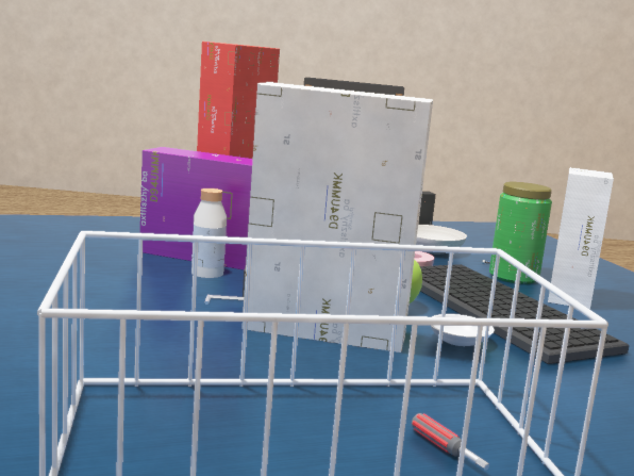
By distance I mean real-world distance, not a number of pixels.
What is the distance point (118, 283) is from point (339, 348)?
1.123 ft

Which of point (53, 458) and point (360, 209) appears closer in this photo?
point (53, 458)

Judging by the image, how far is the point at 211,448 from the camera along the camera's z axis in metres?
0.647

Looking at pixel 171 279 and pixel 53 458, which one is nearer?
pixel 53 458

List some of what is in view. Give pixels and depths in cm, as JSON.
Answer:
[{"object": "box", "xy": [581, 234], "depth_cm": 109.9}, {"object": "screwdriver", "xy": [444, 439], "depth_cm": 66.7}, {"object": "bottle", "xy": [210, 225], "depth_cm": 109.6}]

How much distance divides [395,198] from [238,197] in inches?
13.96

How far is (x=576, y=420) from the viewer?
75.2 cm

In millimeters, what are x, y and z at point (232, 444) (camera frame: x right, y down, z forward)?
(-71, 174, 657)

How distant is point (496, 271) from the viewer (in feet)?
2.571

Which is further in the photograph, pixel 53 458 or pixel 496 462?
pixel 496 462

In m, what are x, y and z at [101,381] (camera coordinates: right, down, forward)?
(-0.204, 0.136, 0.744)

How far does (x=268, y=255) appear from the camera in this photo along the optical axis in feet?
2.941

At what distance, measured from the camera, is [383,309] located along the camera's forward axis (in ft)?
2.896

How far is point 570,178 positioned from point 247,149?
0.512 metres

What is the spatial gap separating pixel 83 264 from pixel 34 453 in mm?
174

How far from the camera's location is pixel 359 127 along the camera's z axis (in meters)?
0.844

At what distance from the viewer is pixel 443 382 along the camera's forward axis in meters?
0.804

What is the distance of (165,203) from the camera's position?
1183mm
